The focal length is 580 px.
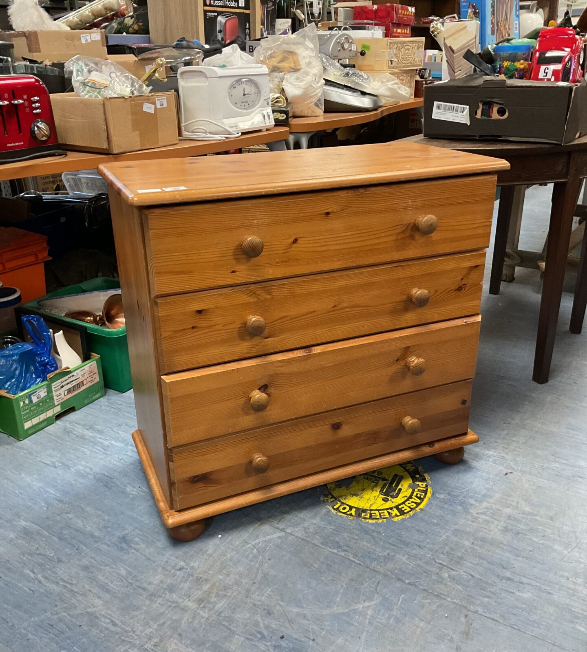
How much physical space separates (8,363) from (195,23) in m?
2.01

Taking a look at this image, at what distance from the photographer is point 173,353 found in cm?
103

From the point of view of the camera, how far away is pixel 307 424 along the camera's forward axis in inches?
48.1

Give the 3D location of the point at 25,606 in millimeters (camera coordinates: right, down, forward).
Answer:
(-486, 509, 1053)

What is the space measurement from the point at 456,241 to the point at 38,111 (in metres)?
1.16

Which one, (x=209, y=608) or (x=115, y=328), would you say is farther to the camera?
(x=115, y=328)

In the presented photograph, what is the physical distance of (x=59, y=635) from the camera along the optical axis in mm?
1002

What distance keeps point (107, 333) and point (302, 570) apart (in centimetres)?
89

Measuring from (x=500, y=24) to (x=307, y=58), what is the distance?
2.03 metres

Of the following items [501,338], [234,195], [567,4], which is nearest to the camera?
[234,195]

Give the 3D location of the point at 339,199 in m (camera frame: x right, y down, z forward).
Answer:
(0.08, -0.23, 1.06)

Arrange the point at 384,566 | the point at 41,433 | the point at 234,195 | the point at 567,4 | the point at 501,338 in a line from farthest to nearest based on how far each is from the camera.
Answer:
the point at 567,4
the point at 501,338
the point at 41,433
the point at 384,566
the point at 234,195

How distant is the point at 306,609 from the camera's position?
3.45 feet

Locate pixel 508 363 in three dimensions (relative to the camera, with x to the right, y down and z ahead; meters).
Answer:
(0.71, 0.12, 1.90)

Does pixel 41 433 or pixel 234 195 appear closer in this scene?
pixel 234 195

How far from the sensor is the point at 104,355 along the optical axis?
68.9 inches

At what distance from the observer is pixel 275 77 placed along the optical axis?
232cm

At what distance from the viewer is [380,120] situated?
4.04 meters

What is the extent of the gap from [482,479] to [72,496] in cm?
96

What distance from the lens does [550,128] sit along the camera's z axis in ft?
4.85

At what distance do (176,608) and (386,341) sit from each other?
0.65 m

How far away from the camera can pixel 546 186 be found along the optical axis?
4.40 metres

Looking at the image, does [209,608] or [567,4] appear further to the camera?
[567,4]
